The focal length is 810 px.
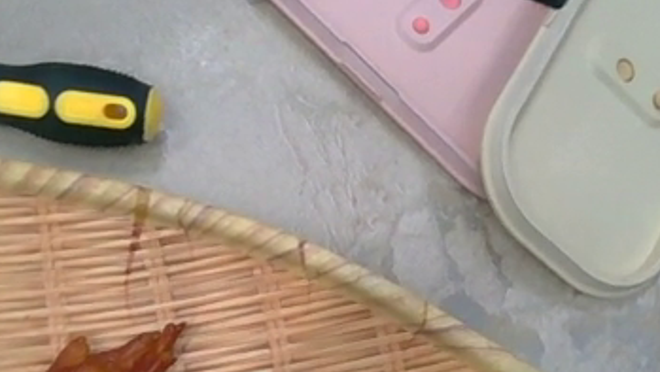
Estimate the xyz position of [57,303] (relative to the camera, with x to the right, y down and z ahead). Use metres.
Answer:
(-0.097, 0.042, 0.282)

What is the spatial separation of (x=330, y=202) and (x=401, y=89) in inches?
2.28

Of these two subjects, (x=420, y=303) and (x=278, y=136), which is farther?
(x=278, y=136)

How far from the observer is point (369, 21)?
35.9cm

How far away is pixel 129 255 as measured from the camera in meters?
0.287

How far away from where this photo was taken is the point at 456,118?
351mm

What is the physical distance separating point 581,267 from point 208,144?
15.6cm

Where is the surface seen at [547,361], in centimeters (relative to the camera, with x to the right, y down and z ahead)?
(8.7, 7.1, 32.8)

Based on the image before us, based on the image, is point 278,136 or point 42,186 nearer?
point 42,186

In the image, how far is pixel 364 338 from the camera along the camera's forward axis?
11.04 inches

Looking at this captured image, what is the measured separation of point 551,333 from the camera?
33.3cm

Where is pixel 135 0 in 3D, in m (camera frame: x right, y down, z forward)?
(-0.083, -0.077, 0.348)

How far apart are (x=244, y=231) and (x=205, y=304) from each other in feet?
0.105

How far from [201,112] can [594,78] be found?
166 millimetres

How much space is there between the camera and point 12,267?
0.277 metres

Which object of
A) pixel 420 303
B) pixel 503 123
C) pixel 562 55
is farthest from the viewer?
pixel 562 55

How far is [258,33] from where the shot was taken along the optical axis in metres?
0.355

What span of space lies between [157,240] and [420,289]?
10.8cm

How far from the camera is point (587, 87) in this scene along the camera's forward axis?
0.353m

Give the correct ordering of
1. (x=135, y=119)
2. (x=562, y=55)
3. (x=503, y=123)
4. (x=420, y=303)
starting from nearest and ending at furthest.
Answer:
(x=420, y=303)
(x=135, y=119)
(x=503, y=123)
(x=562, y=55)

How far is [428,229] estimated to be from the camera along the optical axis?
33.8cm

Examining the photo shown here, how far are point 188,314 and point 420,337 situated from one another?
83 mm
